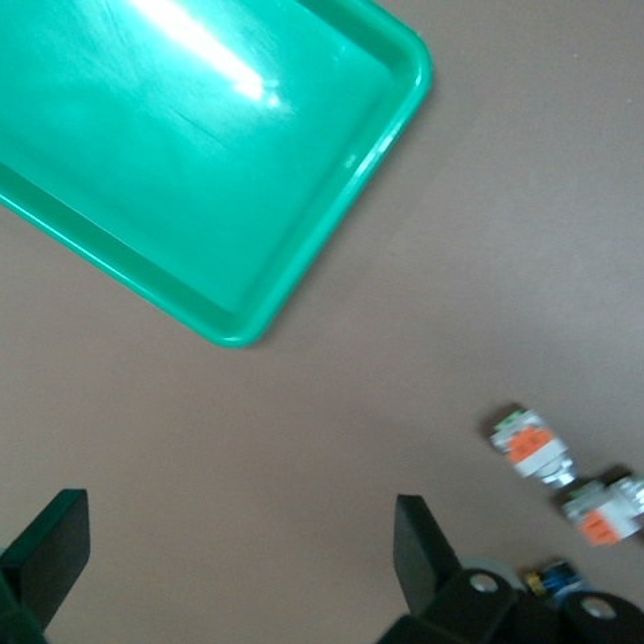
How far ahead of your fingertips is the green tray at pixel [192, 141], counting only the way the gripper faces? About 23.6 centimetres.
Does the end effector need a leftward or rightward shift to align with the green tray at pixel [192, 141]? Left.
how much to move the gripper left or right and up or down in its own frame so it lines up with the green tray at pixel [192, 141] 5.1 centimetres left, then 18.0 centimetres up.
